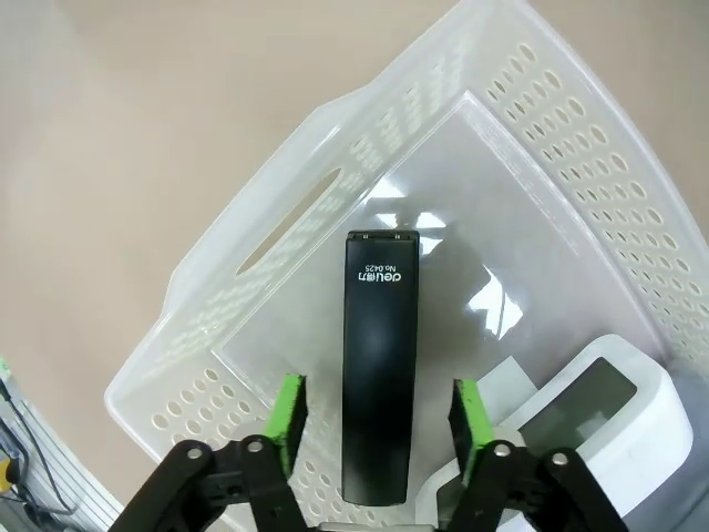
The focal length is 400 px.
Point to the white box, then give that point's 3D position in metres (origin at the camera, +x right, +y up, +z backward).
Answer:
(604,416), at (0.100, -0.053, -0.128)

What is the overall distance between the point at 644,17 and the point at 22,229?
43.7 cm

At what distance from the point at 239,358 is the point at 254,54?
0.163 metres

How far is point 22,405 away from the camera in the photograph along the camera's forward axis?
1.368ft

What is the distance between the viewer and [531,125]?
142 millimetres

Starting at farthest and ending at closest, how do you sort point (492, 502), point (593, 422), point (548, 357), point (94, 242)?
1. point (94, 242)
2. point (548, 357)
3. point (593, 422)
4. point (492, 502)

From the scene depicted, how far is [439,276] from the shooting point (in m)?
0.181

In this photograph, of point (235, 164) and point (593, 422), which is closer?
point (593, 422)

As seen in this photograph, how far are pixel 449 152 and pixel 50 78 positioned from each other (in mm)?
292

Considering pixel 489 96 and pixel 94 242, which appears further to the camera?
pixel 94 242

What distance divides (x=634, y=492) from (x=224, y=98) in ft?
0.876

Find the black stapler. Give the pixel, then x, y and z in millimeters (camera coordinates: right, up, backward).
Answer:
[379, 367], at (12, -34, -150)

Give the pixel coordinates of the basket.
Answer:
(521, 100)

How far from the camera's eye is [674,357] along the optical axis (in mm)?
158

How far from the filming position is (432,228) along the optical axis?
178 millimetres

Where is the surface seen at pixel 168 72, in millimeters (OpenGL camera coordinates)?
(-102, 118, -196)

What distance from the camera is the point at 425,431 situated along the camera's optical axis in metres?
0.195

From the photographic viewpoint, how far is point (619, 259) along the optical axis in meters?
0.155

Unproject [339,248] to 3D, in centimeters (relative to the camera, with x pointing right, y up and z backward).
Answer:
(-0.3, 1.4, -19.0)

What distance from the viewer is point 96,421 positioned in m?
0.260
